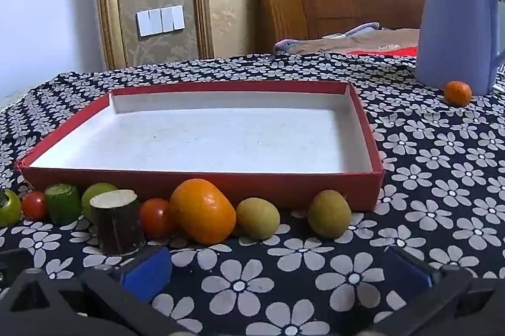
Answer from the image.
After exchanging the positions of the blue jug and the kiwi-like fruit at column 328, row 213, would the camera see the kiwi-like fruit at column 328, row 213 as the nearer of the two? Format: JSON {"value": "no"}
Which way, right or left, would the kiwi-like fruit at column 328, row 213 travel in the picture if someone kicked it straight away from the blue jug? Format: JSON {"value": "left"}
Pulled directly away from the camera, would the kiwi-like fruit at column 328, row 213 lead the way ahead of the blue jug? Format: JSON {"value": "no"}
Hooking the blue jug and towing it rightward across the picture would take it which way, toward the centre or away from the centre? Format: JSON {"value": "away from the centre"}
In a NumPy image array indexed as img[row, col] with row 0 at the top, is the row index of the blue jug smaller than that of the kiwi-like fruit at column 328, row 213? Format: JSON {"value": "yes"}
